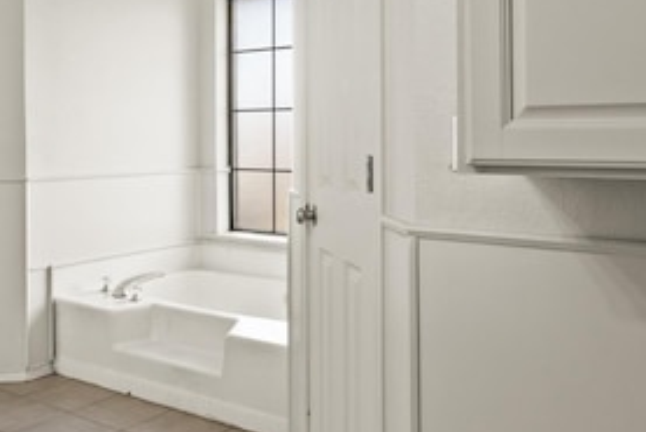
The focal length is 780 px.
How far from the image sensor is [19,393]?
11.8ft

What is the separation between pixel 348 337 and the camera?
2.33m

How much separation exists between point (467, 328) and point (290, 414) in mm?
1364

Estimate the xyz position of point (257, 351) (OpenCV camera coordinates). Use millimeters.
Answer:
(-279, 546, 3290)

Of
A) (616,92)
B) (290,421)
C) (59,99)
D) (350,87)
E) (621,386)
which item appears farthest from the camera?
(59,99)

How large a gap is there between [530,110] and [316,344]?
1491 mm

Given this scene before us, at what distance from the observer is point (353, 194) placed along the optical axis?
2.24m

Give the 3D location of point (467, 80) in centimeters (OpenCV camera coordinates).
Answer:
(23, -23, 134)

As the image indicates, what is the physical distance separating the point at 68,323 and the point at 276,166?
1594mm

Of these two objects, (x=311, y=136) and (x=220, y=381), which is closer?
(x=311, y=136)

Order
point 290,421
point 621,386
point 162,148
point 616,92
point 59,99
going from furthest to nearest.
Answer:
1. point 162,148
2. point 59,99
3. point 290,421
4. point 621,386
5. point 616,92

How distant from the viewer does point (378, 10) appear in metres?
1.97

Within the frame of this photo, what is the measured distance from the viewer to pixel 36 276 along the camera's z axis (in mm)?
3808

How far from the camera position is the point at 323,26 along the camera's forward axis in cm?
248

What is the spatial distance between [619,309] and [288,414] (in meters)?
1.83

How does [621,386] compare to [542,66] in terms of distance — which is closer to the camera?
[542,66]

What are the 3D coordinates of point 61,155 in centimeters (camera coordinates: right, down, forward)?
(-136, -31, 391)

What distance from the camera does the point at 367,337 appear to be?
2.16 metres

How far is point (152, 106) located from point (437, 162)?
300 centimetres

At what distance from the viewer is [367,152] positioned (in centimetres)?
214

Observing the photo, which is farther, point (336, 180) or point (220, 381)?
point (220, 381)

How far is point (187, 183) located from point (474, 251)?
3.26 m

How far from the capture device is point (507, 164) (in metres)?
1.34
